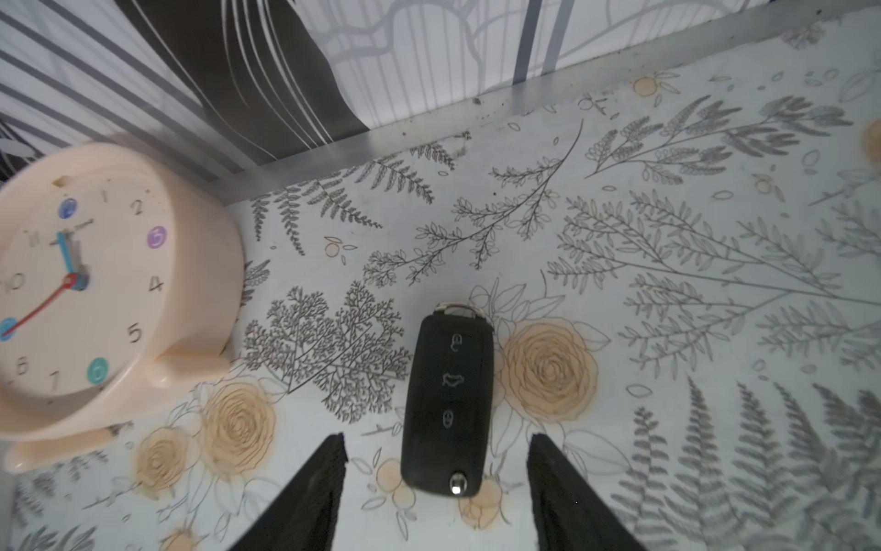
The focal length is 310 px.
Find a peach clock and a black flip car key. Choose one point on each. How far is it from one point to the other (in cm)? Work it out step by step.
Peach clock: at (96, 286), depth ≈ 14.2 cm
Black flip car key: at (448, 404), depth ≈ 12.0 cm
Difference across the image ≈ 16.7 cm
Depth difference = 14.2 - 12.0 = 2.2 cm
Total distance = sqrt(difference across the image^2 + depth difference^2) = sqrt(16.7^2 + 2.2^2) = 16.8 cm
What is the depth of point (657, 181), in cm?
14.4
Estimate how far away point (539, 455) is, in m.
0.09
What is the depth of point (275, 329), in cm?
15.5
